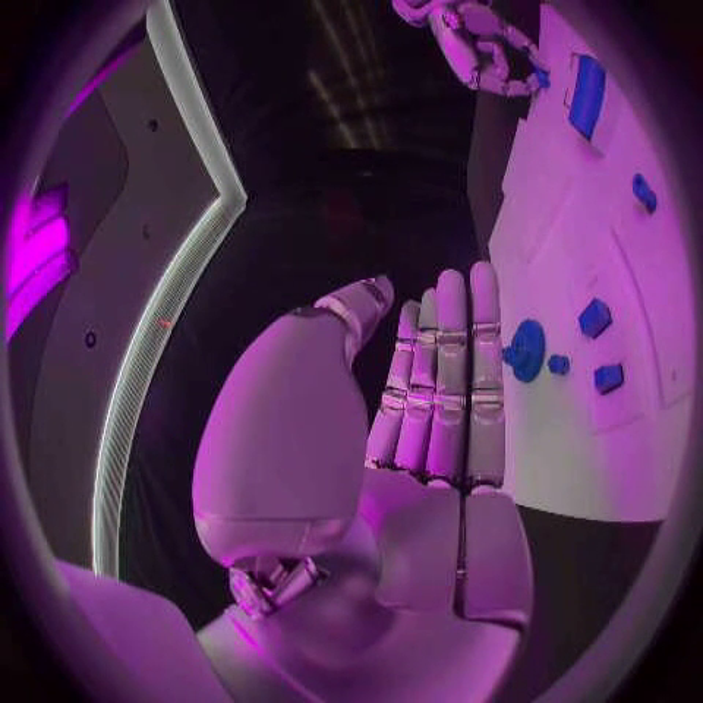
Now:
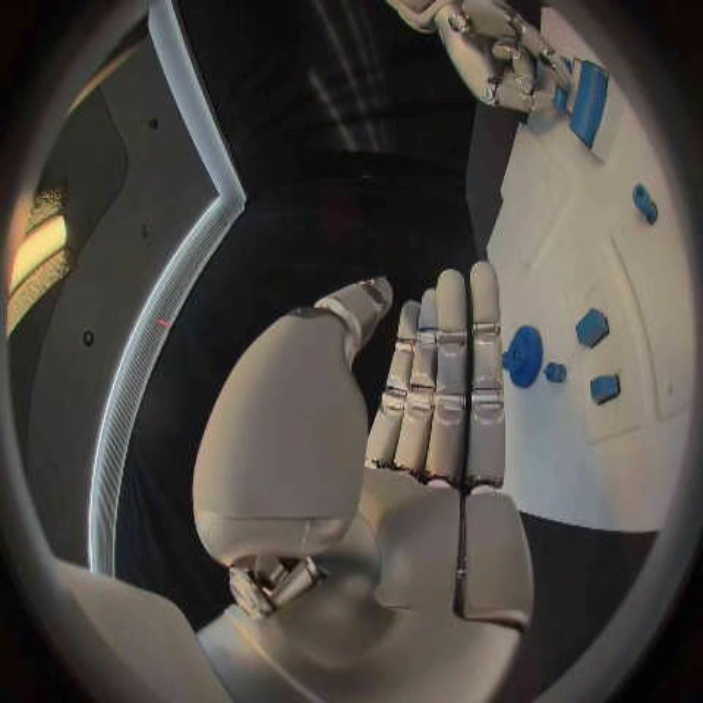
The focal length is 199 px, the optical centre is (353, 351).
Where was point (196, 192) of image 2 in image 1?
[197, 192]
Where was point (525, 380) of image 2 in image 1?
[527, 373]
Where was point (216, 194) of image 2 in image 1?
[216, 194]
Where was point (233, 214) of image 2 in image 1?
[234, 214]
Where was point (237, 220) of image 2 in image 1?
[238, 220]
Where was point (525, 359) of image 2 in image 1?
[527, 352]
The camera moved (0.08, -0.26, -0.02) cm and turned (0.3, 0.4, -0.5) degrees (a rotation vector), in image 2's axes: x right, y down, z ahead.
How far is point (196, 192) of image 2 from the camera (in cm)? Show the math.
Match in image 1: (197, 192)
Lens distortion: too large to triangulate
Estimated depth ≈ 111.8 cm
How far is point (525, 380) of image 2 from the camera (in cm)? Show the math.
Match in image 1: (527, 373)
Lens distortion: too large to triangulate
Estimated depth ≈ 17.3 cm
